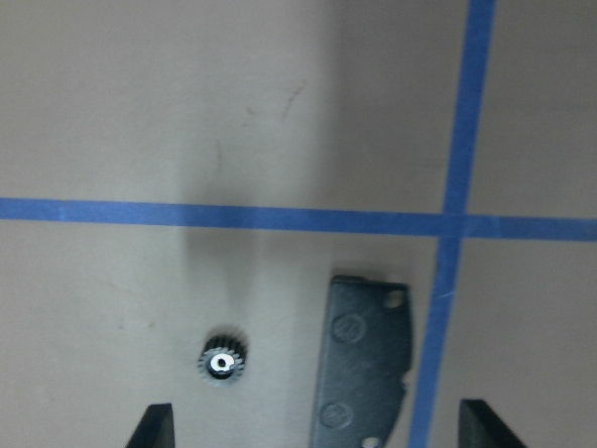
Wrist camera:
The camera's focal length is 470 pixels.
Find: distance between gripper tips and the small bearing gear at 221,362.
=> About 7.0 centimeters.
